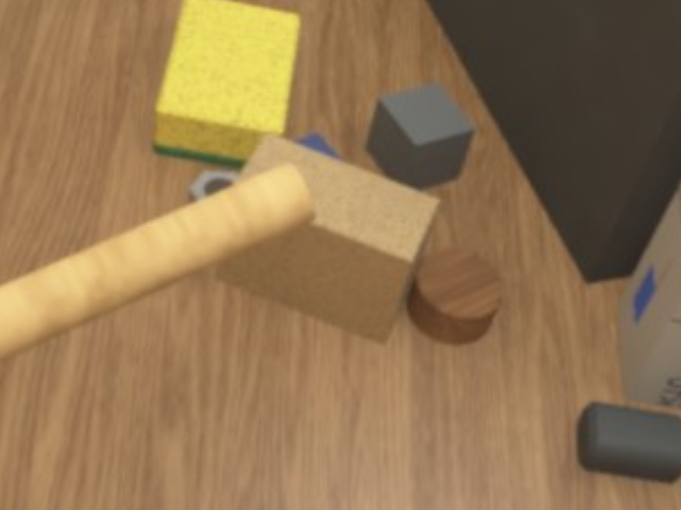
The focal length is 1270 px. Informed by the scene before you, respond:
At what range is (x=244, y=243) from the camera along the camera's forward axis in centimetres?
24.1

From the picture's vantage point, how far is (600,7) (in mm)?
595

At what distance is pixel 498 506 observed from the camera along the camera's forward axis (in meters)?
0.547

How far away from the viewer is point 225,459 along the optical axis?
1.775 ft

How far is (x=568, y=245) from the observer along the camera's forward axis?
654mm

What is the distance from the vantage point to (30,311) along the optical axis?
0.753ft

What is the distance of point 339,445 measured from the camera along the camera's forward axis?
554 millimetres
